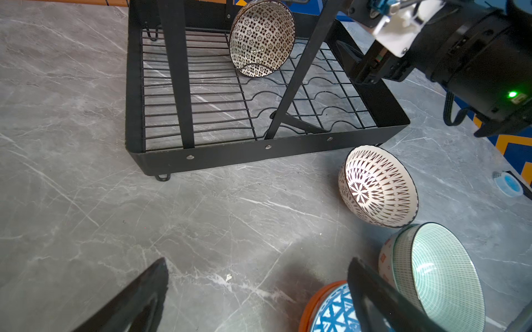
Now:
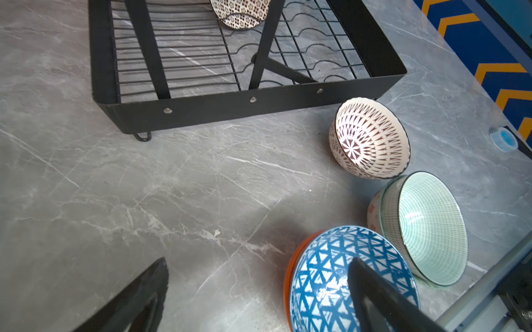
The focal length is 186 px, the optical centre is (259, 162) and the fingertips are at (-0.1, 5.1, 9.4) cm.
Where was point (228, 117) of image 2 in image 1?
[244, 161]
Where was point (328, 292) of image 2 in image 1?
out of view
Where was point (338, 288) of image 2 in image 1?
out of view
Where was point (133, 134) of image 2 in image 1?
[155, 175]
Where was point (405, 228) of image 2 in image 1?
[418, 279]
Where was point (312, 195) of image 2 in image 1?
[323, 239]
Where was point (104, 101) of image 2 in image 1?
[134, 148]
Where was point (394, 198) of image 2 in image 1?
[406, 249]
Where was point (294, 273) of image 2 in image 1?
[309, 328]
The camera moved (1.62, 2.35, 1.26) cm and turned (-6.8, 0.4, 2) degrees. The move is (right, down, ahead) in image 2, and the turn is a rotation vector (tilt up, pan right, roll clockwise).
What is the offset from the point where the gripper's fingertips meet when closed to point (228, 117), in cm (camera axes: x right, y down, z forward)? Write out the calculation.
Match in image 1: (244, 161)
Lens distortion: small, but non-square pixels can throw off triangulation
Depth by eye ≈ 24.1 cm
Right of the camera ≈ -3.9 cm
Down from the camera ≈ -5.5 cm
From the fingertips = (right, down, depth) − fingertips = (-3.9, -5.5, 24.1) − (-0.1, 5.1, 9.4) = (-3.8, -10.6, 14.7) cm
If I closed now, would that point be between the fingertips? no
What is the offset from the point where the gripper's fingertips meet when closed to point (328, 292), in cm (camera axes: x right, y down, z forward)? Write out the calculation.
Match in image 1: out of view, so can't triangulate
Depth by eye ≈ 20.1 cm
Right of the camera ≈ 7.5 cm
Down from the camera ≈ 13.2 cm
From the fingertips = (right, down, depth) − fingertips = (7.5, 13.2, 20.1) − (-0.1, 5.1, 9.4) = (7.6, 8.1, 10.7) cm
If I closed now, would that point be between the fingertips? no
